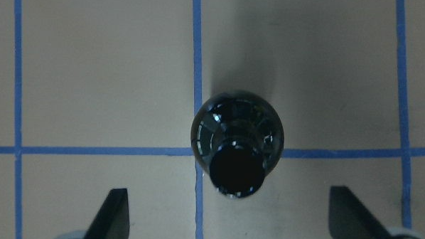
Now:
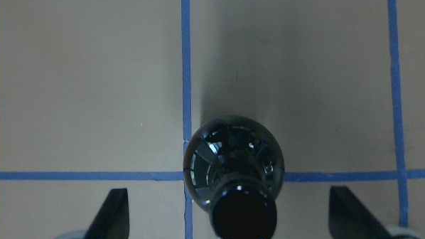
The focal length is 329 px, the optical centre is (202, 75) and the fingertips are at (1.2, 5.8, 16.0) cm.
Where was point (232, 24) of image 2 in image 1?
[241, 7]
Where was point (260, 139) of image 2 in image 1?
[262, 112]
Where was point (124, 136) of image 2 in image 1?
[139, 115]
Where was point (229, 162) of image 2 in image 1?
[230, 129]
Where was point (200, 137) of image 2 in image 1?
[205, 110]
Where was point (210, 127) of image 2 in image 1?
[215, 100]
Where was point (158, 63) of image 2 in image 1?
[171, 45]
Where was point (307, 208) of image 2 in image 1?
[311, 183]
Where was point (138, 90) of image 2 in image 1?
[152, 71]
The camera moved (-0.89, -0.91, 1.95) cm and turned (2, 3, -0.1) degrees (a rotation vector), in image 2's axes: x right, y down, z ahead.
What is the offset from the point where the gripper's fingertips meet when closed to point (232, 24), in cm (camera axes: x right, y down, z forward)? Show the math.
Same point in image 1: (241, 7)
Lens distortion: small
With the camera's turn undone = (241, 7) rotated by (-2, -3, 0.1) degrees = (224, 19)
Disparity in x = 224 − 232 = -8 px, too small to triangulate
Estimated depth ≈ 38.8 cm
Right of the camera = (x − centre x) × depth / focal length = (232 − 202) × 38.8 / 329 = 3.5 cm
Down from the camera = (y − centre y) × depth / focal length = (24 − 75) × 38.8 / 329 = -6.0 cm
From the fingertips = (right, down, depth) − fingertips = (3.5, -6.0, 38.8) − (1.2, 5.8, 16.0) = (2.3, -11.8, 22.8) cm
Between the fingers? no
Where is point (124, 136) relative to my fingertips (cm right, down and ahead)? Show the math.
Same point in image 1: (139, 115)
Lens distortion: small
With the camera's turn undone = (139, 115) rotated by (-2, -3, 0.1) degrees = (121, 127)
Disparity in y = 127 − 136 = -9 px, too small to triangulate
Estimated depth ≈ 38.8 cm
Right of the camera = (x − centre x) × depth / focal length = (124 − 202) × 38.8 / 329 = -9.2 cm
Down from the camera = (y − centre y) × depth / focal length = (136 − 75) × 38.8 / 329 = 7.2 cm
From the fingertips = (right, down, depth) − fingertips = (-9.2, 7.2, 38.8) − (1.2, 5.8, 16.0) = (-10.4, 1.4, 22.8) cm
Between the fingers? no
